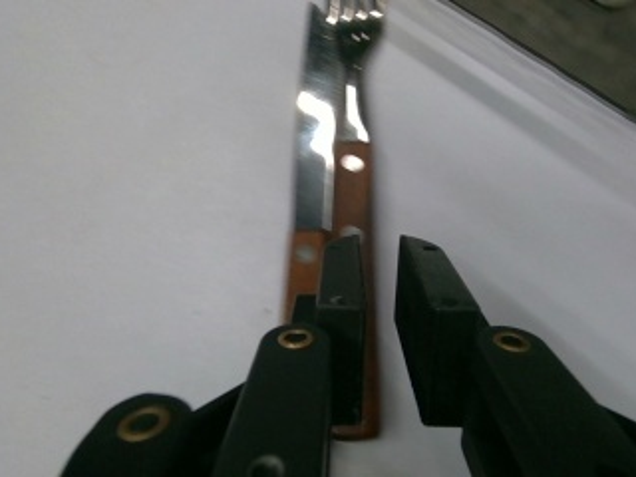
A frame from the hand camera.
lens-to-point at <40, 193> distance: 0.17 m
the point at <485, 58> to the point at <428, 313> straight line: 0.14 m
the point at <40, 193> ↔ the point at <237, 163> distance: 0.08 m
